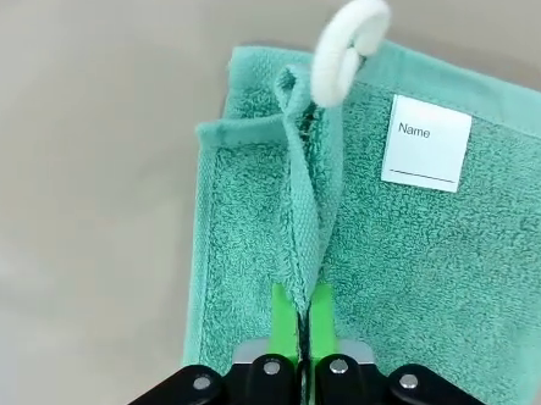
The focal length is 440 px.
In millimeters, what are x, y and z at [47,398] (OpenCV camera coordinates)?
(-151, 132, 252)

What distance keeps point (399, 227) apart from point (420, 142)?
1.33 inches

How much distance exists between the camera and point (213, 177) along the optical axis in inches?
6.80

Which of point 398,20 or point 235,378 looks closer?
point 235,378

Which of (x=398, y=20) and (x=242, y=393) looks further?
(x=398, y=20)

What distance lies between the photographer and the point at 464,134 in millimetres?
161

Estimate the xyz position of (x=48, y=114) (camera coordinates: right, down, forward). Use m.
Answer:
(-0.112, -0.044, 0.200)

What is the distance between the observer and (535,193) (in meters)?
0.163

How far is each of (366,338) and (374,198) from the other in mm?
58

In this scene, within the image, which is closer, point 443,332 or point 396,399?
point 396,399

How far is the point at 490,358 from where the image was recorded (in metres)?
0.170

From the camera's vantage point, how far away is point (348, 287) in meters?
0.167

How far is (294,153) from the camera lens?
0.140m

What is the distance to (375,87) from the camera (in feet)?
0.532

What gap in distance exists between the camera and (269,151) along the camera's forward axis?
0.553 feet

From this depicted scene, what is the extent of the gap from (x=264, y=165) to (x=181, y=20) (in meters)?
0.077

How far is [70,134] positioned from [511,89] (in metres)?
0.201

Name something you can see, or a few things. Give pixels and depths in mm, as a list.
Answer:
- white name tag (428,143): 162 mm
- towel (450,255): 162 mm
